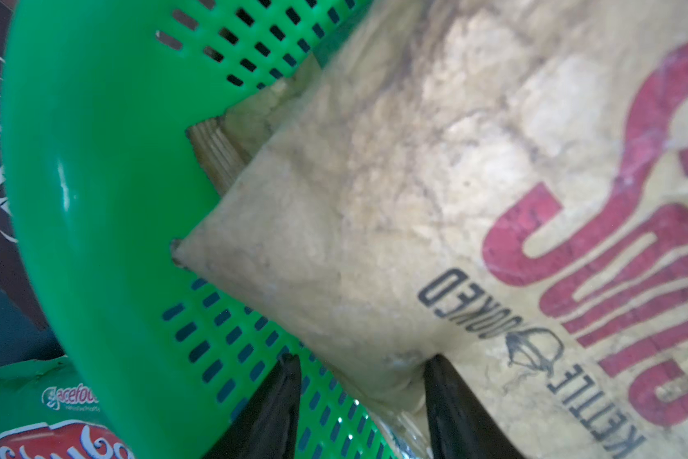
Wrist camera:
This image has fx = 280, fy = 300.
How far are the fingers' ends from the green basket at [134, 58]? Use a full sentence. The distance from the fingertips to the green basket at [134, 58] is 11.0cm.
From the camera, how far is the bag at [496, 203]? Use a full sentence. The depth of the bag at [496, 203] is 6.6cm.
The bag at [496, 203] - up or down from the gripper axis in the wrist image? Use a full sentence. The gripper, to aim squarely at the bag at [496, 203], must move in the image up.
You're trying to reach the bag at [496, 203]. Move left or right? Use a full sentence. In the photo, the bag at [496, 203] is found to the right of the gripper.
